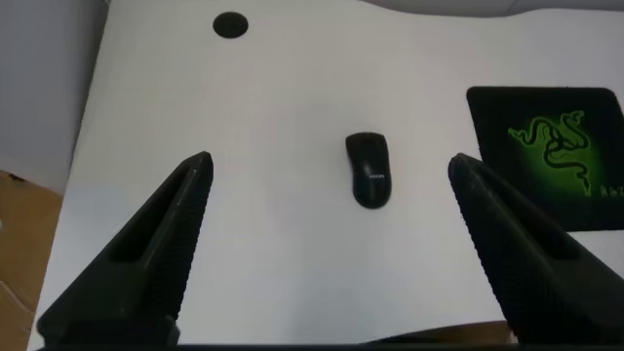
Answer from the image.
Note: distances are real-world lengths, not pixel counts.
how far between point (530, 252) and point (549, 283)
About 0.9 centimeters.
Which is at a greater distance from the camera, point (322, 42) or the mouse seen at (369, 171)?
Point (322, 42).
Depth of point (566, 84) from the viewer?
About 55.1 centimeters.
Does point (530, 252) lie farther from the camera than point (569, 218)? Return a boolean.
False
What depth does the camera see point (597, 277) at?
About 7.1 centimeters.
In three-dimensional space, how far apart are the mouse seen at (369, 171) and point (322, 42)?
About 25.4 centimeters.
Please tell me whether point (253, 276) or point (549, 283) is farther from the camera.
Point (253, 276).
